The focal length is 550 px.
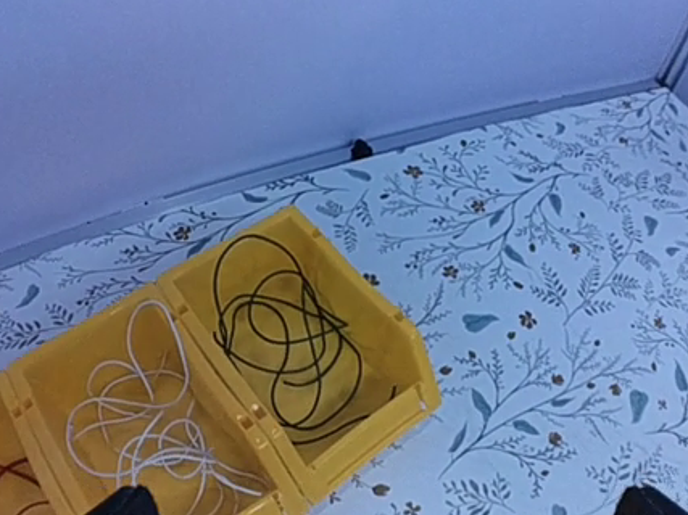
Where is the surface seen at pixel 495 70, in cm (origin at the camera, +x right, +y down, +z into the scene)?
(17.4, -21.9, 59.7)

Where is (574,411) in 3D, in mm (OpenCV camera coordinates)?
(186, 127, 409)

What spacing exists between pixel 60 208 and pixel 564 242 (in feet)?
1.611

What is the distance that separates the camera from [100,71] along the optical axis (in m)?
0.391

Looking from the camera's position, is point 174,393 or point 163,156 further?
point 163,156

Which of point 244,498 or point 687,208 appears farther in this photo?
point 687,208

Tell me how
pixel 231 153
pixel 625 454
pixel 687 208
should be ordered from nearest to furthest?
pixel 625 454 < pixel 231 153 < pixel 687 208

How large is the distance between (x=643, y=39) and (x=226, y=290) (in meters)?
0.677

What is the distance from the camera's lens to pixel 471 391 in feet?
1.360

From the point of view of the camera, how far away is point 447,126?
2.018 feet

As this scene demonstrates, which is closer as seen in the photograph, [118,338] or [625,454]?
[118,338]

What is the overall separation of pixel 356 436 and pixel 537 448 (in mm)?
151

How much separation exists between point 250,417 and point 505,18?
47.5 cm

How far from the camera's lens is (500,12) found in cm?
52.6

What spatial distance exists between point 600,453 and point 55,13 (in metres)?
0.533

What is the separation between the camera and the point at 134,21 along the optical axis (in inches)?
14.63

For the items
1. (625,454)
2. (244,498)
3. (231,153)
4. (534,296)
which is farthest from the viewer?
(231,153)

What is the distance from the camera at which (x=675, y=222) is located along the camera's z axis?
1.799ft

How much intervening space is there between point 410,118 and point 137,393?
0.406 meters

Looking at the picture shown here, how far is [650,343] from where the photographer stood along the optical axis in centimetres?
45.1

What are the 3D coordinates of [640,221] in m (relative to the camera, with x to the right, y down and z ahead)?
(0.325, -0.039, 0.542)

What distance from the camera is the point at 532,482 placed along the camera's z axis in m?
0.372

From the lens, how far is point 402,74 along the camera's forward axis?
54.2 cm
